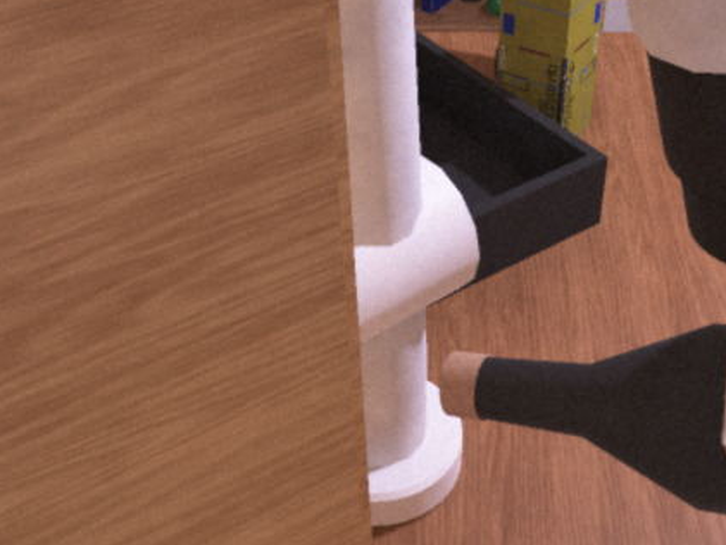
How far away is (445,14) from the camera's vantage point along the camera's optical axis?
2.662 metres

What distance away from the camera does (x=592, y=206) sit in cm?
95.5

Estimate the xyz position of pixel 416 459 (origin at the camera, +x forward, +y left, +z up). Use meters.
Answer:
(0.731, -0.037, -0.130)

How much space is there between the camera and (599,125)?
110.1 cm

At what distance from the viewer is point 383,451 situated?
71.7 centimetres

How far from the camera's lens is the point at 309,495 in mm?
483

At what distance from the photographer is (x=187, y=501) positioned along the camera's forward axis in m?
0.439

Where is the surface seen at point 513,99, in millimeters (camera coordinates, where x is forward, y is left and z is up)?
(1007, -145, 168)

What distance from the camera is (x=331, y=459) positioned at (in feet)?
1.563

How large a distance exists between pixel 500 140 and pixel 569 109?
0.075 m

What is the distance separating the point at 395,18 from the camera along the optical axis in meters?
0.523

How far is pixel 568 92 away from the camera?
101.6 cm

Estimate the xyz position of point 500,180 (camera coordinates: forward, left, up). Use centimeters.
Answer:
(102.9, -13.6, 9.1)
